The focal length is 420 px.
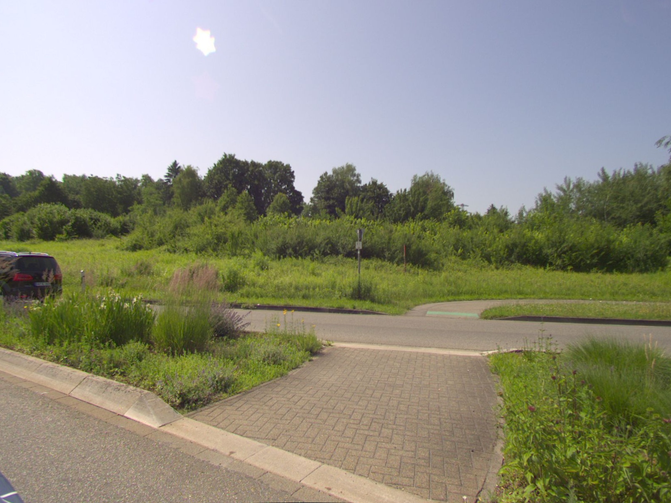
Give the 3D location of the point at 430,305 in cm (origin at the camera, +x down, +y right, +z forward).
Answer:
(199, 361, 1627)

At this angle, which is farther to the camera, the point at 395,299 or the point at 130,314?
the point at 395,299

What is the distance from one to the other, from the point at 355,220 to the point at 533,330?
25.7 meters

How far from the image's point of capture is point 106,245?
3937 centimetres

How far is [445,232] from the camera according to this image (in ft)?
96.9

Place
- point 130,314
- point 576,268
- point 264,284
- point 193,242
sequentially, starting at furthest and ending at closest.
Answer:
point 193,242 → point 576,268 → point 264,284 → point 130,314

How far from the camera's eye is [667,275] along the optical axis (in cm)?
2159

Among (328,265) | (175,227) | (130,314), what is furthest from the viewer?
(175,227)

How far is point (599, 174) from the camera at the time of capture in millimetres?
64977

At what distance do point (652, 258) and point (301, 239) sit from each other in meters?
20.5

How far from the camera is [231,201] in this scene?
7744 cm

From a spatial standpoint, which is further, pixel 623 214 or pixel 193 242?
pixel 623 214

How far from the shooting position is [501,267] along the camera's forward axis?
86.1ft

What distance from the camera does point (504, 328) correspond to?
9.72 metres

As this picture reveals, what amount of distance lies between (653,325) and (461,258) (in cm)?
1712

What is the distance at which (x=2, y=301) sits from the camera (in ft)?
27.4

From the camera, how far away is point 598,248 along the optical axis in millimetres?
26217

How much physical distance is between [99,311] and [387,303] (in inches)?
392

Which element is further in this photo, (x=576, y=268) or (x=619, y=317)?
(x=576, y=268)

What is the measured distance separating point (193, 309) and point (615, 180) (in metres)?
71.5

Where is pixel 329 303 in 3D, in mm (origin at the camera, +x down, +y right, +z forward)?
(1652, -197, 13719)

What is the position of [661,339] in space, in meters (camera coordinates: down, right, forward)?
(1.63, 6.19, 8.46)

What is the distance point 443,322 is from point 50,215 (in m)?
46.7
